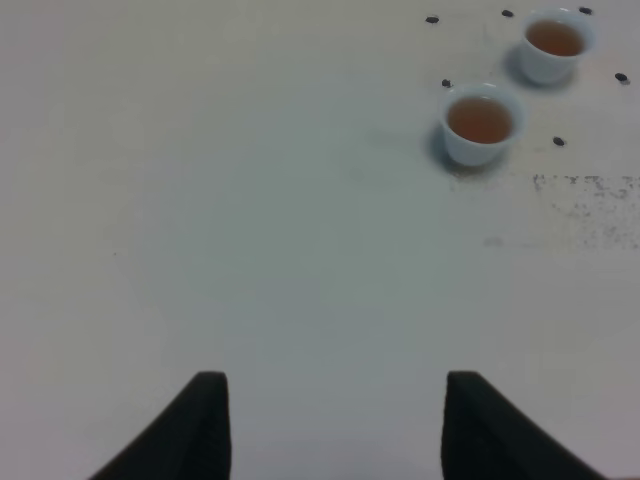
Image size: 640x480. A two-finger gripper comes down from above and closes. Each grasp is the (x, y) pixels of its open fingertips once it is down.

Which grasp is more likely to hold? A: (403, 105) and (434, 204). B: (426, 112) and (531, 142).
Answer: B

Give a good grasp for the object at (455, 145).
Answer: [[416, 128], [530, 160]]

